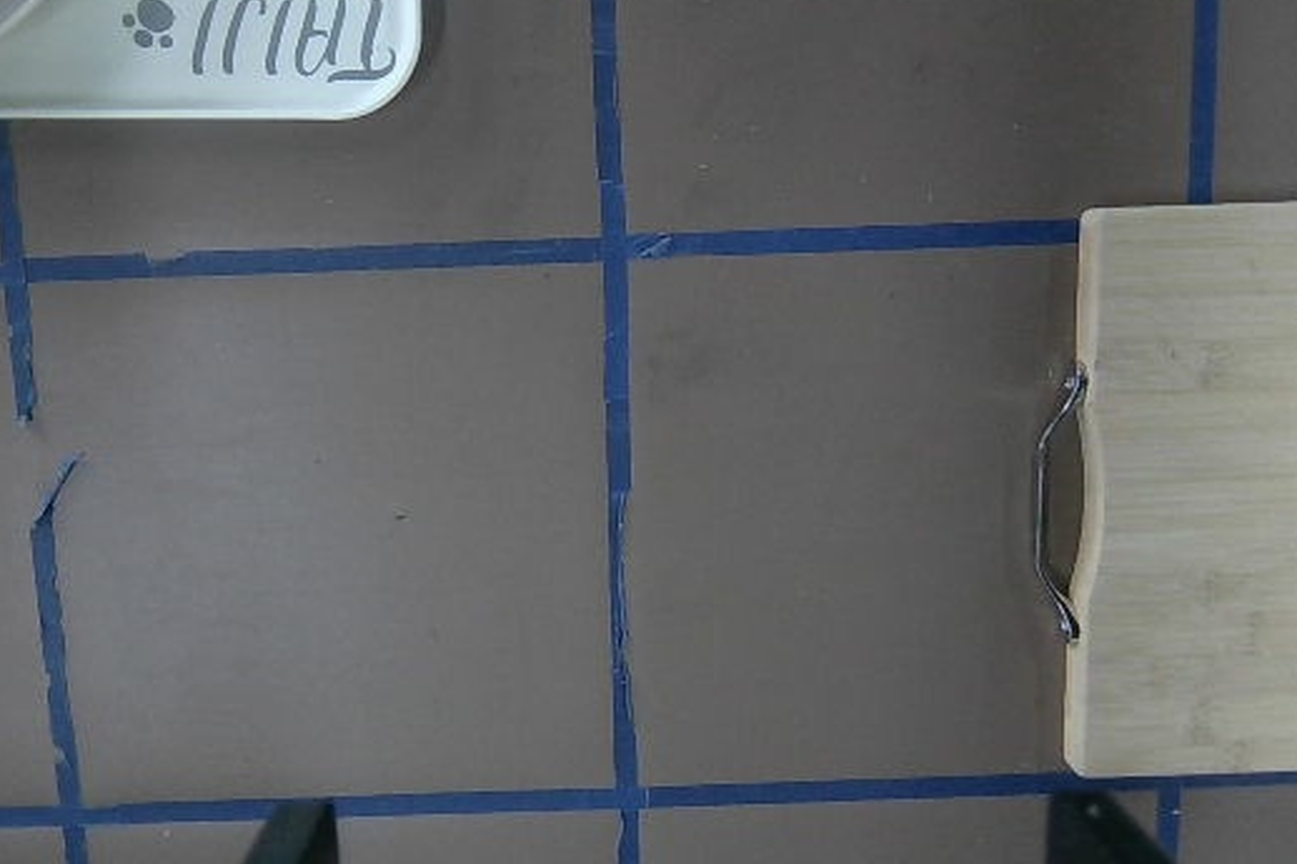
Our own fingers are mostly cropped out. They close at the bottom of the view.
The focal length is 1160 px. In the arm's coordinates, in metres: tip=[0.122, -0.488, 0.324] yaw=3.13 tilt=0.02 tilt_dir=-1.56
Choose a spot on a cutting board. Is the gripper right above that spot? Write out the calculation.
Cutting board: pixel (1235, 326)
Where the gripper would land: (630, 469)
Error right in the image ~ 0.240 m
Error up in the image ~ 0.055 m
Image right, in the arm's axes = (cos(yaw), sin(yaw)) = (cos(3.13), sin(3.13)) = (-1.000, 0.012)
Image up, in the arm's axes = (-sin(yaw), cos(yaw)) = (-0.012, -1.000)
Move = error right * image right + error up * image up = 0.240 * (-1.000, 0.012) + 0.055 * (-0.012, -1.000) = (-0.241, -0.052) m
Target = tip + move = (0.122, -0.488) + (-0.241, -0.052) = (-0.119, -0.540) m
Length of the move = sqrt((-0.241)**2 + (-0.052)**2) = 0.247 m
Lined up (within 0.02 m)? 0.247 >= 0.02, so no
